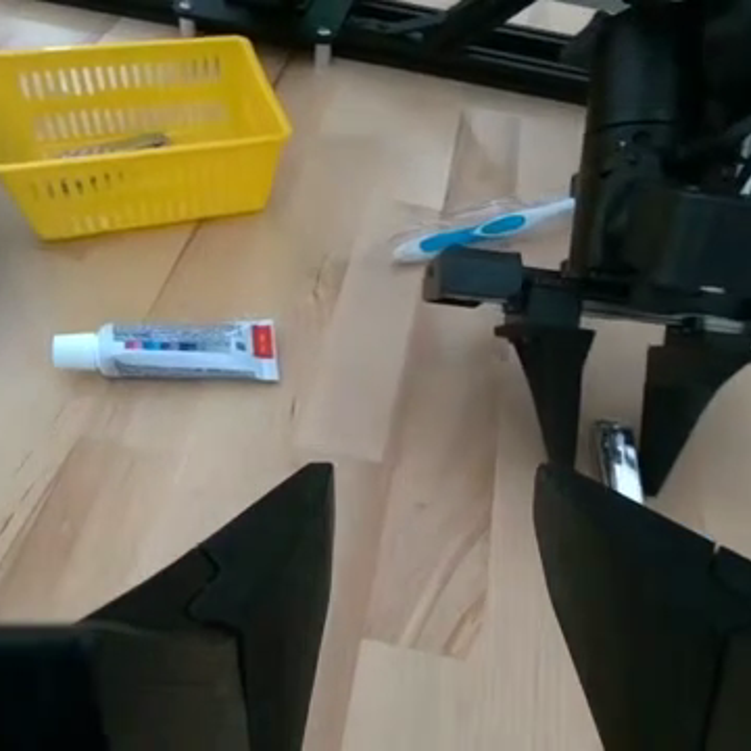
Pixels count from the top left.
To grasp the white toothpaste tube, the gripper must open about 2.5 centimetres.
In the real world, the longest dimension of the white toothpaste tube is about 10.1 centimetres.
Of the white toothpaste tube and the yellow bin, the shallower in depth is the white toothpaste tube.
